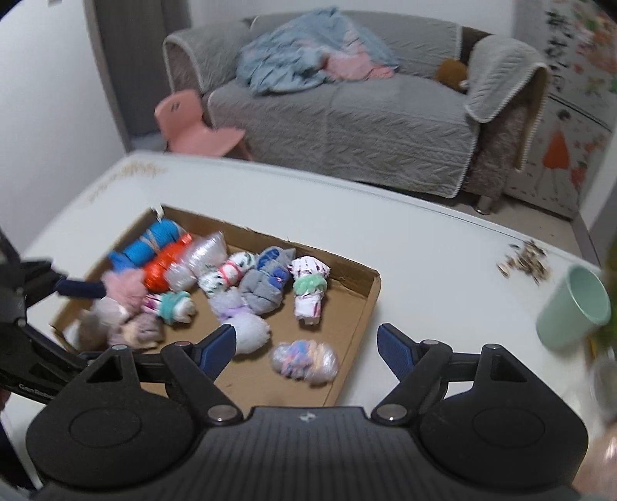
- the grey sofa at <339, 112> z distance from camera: 38.1 inches
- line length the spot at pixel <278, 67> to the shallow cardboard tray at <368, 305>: 46.5 inches
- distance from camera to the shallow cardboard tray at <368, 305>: 9.6 inches
